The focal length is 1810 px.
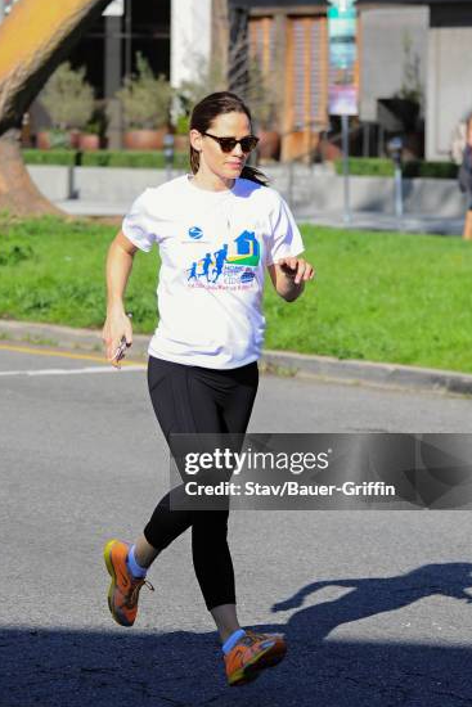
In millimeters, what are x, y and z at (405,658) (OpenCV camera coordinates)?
(593, 1067, 6342)

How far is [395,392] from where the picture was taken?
1274cm

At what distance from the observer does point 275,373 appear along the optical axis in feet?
44.4

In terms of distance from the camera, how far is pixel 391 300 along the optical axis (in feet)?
52.6

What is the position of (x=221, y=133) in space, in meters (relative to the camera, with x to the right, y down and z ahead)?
(-0.05, -0.74, 6.04)

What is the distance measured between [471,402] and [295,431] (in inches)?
68.8

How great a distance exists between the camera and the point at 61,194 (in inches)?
1443

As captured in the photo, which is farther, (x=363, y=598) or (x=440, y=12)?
(x=440, y=12)

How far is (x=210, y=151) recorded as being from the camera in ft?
19.9

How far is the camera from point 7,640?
648cm

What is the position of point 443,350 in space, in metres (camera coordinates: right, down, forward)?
(1.58, -0.02, 13.83)

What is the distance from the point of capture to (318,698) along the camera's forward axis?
5.88 m

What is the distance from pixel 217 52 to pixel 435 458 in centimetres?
2959

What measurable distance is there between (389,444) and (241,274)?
494 centimetres

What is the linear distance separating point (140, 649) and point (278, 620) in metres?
0.65

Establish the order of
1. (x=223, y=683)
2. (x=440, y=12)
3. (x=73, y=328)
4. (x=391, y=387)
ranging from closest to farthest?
(x=223, y=683) → (x=391, y=387) → (x=73, y=328) → (x=440, y=12)

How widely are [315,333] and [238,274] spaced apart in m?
8.34

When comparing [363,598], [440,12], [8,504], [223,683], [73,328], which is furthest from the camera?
[440,12]

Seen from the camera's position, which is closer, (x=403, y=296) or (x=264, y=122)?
(x=403, y=296)

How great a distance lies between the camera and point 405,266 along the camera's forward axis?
18.3 m

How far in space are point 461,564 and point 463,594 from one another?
20.1 inches

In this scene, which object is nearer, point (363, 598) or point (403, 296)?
point (363, 598)

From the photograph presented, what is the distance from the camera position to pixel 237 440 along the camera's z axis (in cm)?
612
